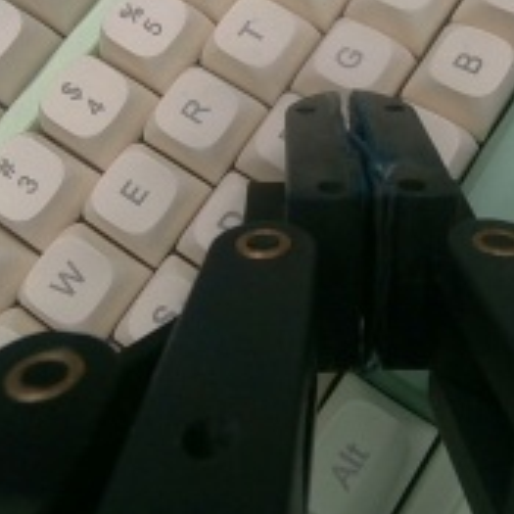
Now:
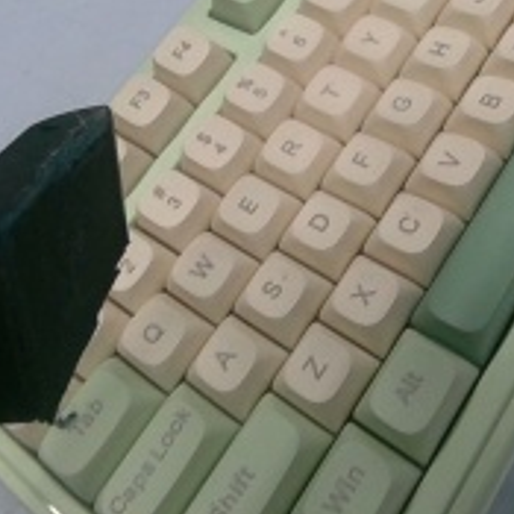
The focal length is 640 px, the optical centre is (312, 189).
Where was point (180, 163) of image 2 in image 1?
[38, 122]
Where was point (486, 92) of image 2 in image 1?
[462, 51]
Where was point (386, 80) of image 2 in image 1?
[328, 20]
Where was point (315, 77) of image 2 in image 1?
[231, 10]
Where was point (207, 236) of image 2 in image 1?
[77, 231]
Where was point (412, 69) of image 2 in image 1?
[364, 7]
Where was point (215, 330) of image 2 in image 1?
hidden
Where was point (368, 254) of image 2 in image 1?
hidden
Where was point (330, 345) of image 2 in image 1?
hidden
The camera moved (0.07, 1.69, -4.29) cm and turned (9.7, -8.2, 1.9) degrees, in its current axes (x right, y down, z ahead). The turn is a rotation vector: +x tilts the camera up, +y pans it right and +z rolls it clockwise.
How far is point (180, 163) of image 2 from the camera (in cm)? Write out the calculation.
Match in image 1: (38, 122)
Lens distortion: small
With the camera's turn undone = (38, 122) rotated by (-9.7, 8.2, -1.9) degrees = (141, 239)
Disparity in y = 239 − 163 = 76 px
Pixels from centre = 239 − 189 = 50 px
Depth = (focal length × move down − pixels from centre × move ahead) / disparity = (640 × 1.69 − 50 × (-4.29)) / 76 = (1081.6 − (-214.5)) / 76 = 1296.1 / 76 = 17.1 cm
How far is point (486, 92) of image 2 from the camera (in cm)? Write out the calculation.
Match in image 1: (462, 51)
Lens distortion: small
With the camera's turn undone = (462, 51) rotated by (-9.7, 8.2, -1.9) degrees = (555, 151)
Disparity in x = 555 − 486 = 69 px
Pixels from centre = 555 − 312 = 243 px
Depth = (focal length × move right − pixels from centre × move ahead) / disparity = (640 × 0.07 − 243 × (-4.29)) / 69 = (44.8 − (-1042.47)) / 69 = 1087.27 / 69 = 15.8 cm
